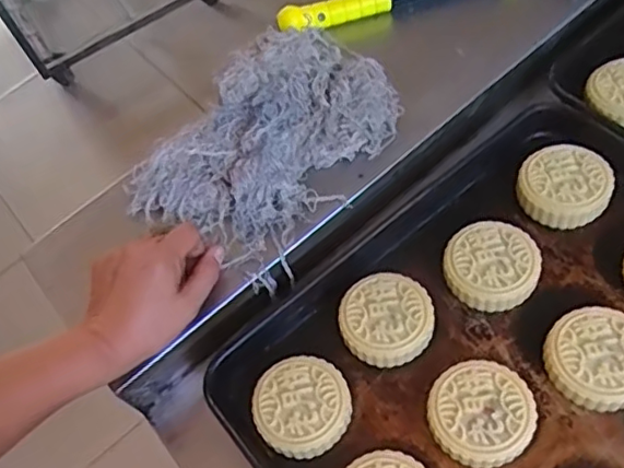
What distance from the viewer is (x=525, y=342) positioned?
49.9cm

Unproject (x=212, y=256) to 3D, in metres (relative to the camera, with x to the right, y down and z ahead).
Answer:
(-0.081, 0.018, 0.520)

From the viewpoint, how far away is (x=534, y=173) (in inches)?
21.46

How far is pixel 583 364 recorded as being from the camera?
0.459m

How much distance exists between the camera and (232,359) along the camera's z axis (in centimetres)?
49.6

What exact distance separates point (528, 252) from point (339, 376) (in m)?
0.177

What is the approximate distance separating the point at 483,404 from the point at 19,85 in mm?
1958

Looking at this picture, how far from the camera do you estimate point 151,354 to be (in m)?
0.485

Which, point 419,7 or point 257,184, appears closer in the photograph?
point 257,184

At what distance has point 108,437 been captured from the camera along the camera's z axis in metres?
1.378

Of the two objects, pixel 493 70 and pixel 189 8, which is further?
pixel 189 8

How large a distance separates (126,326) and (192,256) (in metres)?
0.079

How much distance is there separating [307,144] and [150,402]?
254 millimetres

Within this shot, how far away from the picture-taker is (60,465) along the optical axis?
1338 millimetres

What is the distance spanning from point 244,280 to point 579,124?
0.313 meters

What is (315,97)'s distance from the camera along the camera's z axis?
554 mm

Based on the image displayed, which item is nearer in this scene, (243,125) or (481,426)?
(481,426)

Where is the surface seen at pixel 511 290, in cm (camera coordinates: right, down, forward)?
(15.3, 4.3, 49.9)

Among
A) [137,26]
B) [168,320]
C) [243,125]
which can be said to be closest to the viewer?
[168,320]

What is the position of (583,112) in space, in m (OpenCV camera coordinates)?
(0.230, -0.104, 0.558)

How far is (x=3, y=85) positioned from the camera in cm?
199.2

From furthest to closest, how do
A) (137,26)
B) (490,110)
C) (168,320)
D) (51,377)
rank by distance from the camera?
(137,26)
(490,110)
(168,320)
(51,377)

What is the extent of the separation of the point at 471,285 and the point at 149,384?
267mm
